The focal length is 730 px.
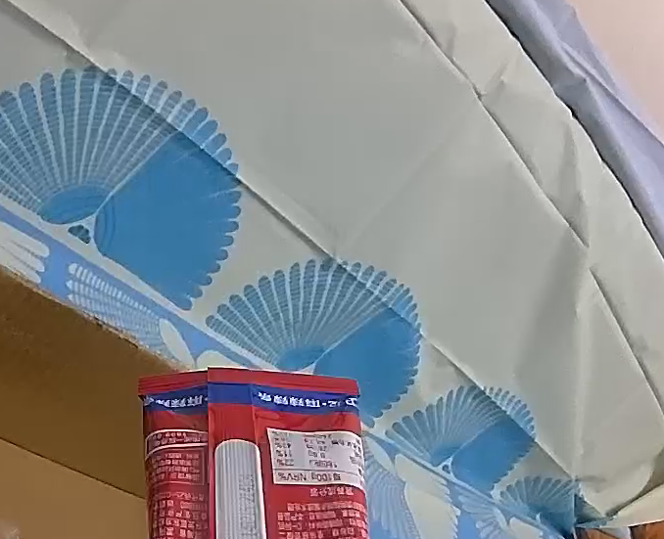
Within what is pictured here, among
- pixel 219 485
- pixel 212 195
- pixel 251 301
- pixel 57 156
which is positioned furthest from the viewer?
pixel 251 301

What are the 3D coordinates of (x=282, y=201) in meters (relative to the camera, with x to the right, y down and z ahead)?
(-0.045, -0.064, 0.670)

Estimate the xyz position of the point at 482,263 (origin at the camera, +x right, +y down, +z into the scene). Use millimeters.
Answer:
(169, -9, 812)

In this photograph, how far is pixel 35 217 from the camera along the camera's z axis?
0.57 m

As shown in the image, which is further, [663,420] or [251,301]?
[663,420]

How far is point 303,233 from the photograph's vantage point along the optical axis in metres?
0.70

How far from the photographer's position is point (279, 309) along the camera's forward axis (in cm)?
72.5

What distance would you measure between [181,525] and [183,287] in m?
0.55

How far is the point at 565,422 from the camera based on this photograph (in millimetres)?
1025

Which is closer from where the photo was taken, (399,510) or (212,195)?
(212,195)

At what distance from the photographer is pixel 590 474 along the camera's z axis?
3.768 ft

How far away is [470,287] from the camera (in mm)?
822

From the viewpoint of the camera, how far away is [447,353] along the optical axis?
2.801 ft

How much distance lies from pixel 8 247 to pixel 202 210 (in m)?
0.17

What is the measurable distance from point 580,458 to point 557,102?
0.60m

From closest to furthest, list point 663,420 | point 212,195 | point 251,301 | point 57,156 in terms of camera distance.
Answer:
point 57,156
point 212,195
point 251,301
point 663,420

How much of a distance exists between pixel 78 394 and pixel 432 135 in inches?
17.84

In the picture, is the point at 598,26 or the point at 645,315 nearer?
the point at 598,26

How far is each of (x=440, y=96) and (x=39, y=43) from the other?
1.217 ft

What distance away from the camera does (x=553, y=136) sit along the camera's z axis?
2.577ft

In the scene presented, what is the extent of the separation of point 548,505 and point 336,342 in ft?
1.92

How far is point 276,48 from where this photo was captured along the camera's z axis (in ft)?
1.97

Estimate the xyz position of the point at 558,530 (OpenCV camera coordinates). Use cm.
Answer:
(40.7, 44.4, 117.8)
